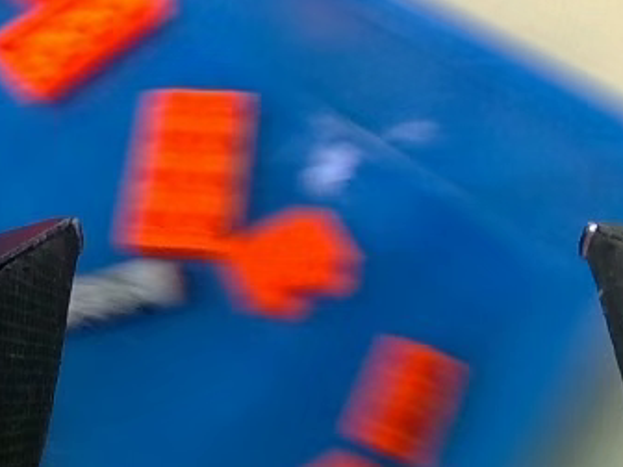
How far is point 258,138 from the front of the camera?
248 mm

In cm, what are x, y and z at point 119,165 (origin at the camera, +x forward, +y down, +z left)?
(24.1, -2.3, 6.4)

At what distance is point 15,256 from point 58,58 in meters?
0.20

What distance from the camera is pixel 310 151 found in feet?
0.81

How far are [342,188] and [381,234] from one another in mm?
21

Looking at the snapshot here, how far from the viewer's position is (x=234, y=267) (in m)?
0.22

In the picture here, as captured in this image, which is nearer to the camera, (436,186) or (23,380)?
(23,380)

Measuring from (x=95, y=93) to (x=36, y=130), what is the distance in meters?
0.03

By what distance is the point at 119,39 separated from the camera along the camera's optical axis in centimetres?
25.9

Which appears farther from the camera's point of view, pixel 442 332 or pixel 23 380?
pixel 442 332

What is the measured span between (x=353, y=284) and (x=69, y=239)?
0.440 ft

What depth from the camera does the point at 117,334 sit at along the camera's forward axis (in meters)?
0.21

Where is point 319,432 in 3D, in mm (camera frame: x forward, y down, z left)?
(199, 53, -2)

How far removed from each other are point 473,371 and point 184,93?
12.8 cm

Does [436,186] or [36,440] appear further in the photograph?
[436,186]

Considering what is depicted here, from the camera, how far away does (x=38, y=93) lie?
9.84 inches

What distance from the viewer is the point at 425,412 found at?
198 millimetres

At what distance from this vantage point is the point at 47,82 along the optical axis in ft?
0.82

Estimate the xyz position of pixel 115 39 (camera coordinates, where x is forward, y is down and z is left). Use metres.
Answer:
(0.259, -0.071, 0.071)

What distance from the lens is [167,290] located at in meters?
0.22
